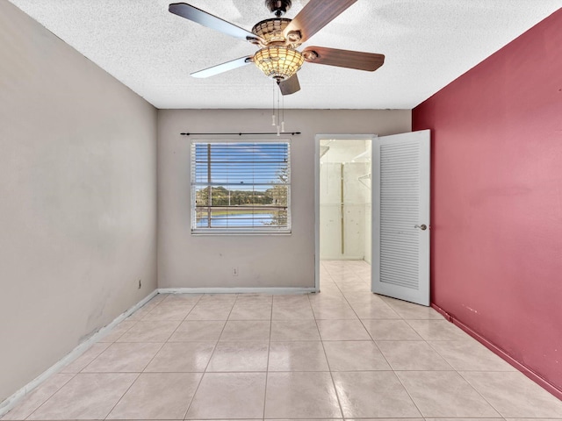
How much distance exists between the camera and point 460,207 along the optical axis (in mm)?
2889

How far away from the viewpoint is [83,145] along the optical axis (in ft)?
8.11

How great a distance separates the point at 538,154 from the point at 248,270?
314 centimetres

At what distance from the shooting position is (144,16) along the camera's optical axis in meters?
1.94

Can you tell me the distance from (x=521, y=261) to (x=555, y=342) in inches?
21.2

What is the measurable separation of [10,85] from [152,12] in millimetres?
972

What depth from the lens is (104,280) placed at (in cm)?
274

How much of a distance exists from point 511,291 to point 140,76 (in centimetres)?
371

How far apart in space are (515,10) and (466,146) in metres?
1.14

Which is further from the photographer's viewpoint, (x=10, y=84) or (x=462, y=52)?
(x=462, y=52)

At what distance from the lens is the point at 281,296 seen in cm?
384

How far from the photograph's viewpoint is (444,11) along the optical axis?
1.90 metres

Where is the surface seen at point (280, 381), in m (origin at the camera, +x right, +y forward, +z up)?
(0.00, 2.01, -1.16)

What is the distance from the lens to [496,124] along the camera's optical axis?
238 cm

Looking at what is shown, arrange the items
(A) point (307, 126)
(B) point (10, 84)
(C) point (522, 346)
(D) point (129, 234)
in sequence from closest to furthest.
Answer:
(B) point (10, 84)
(C) point (522, 346)
(D) point (129, 234)
(A) point (307, 126)

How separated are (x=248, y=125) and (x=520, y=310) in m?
3.35

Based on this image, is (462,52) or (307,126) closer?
(462,52)

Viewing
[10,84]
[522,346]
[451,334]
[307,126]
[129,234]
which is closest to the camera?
[10,84]

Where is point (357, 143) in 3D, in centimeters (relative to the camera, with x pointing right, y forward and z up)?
(147, 566, 129)

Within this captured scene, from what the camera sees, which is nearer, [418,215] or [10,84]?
[10,84]

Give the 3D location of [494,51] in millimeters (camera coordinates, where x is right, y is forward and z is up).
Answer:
(1720, 2377, 1282)

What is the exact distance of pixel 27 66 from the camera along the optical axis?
75.8 inches

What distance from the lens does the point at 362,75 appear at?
2.84 meters
